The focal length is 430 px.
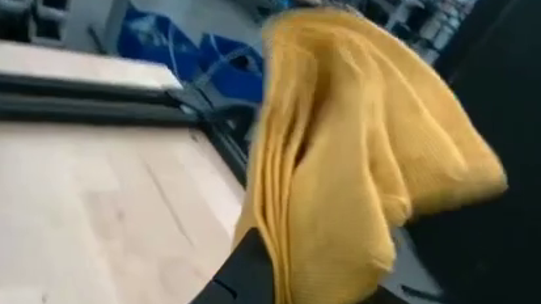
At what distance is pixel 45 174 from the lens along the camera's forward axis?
1.297 feet

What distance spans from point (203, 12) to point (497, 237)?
2.838 m

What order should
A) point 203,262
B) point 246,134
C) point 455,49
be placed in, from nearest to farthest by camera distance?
point 203,262
point 246,134
point 455,49

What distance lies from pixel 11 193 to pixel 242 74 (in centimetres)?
237.9

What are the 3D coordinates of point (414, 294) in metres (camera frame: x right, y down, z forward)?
(0.670, 0.669, 2.024)

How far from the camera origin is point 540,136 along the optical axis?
1.878m

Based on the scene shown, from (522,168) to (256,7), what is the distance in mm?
3356

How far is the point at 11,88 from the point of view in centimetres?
44.5

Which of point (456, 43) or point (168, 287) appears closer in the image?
point (168, 287)

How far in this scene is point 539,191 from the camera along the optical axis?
1.813 meters

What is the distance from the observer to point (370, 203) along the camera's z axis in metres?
0.081

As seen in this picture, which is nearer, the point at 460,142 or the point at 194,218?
the point at 460,142

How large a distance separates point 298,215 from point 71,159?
1.332ft

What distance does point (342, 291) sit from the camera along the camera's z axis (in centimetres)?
7.0

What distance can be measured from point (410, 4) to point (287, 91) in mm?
6216

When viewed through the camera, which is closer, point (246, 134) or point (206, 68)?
point (246, 134)

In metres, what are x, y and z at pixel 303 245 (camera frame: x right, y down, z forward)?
(0.006, 0.019, 0.084)

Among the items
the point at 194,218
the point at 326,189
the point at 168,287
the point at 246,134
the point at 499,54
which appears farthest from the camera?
the point at 499,54

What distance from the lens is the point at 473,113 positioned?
2221mm

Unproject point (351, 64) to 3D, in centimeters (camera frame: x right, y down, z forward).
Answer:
(1.8, -2.0, 9.9)

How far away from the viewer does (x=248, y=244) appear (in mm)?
91

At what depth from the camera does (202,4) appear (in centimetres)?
387.4

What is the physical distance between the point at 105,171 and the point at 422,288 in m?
1.978
